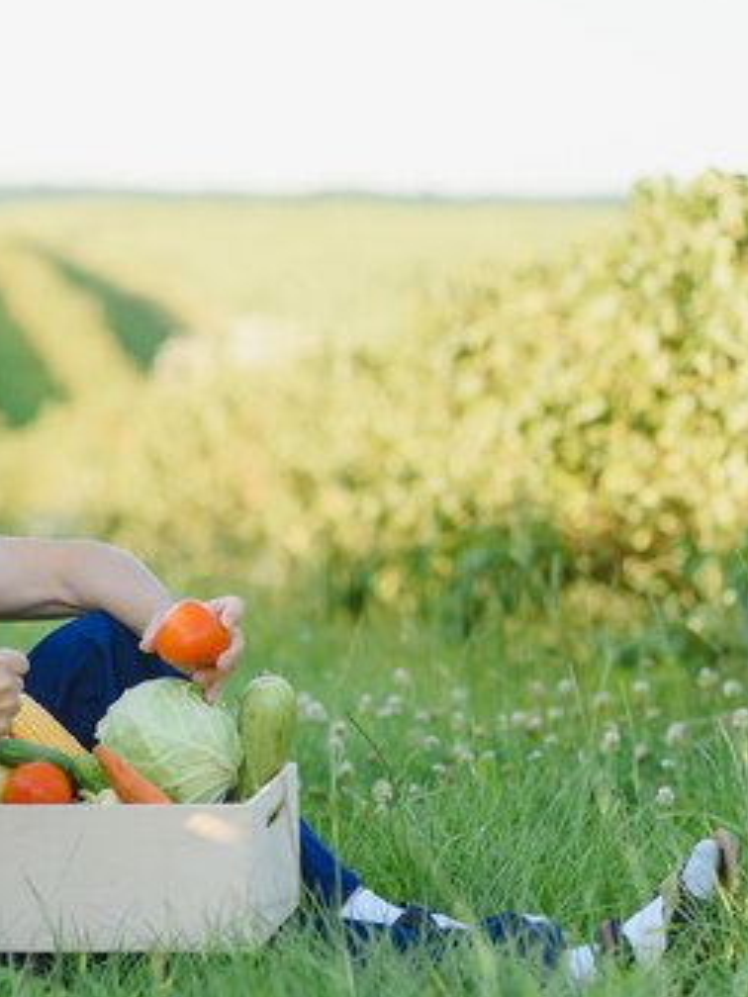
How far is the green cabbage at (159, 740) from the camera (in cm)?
363.3
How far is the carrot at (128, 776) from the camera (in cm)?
354.9
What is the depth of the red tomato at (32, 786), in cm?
355.5
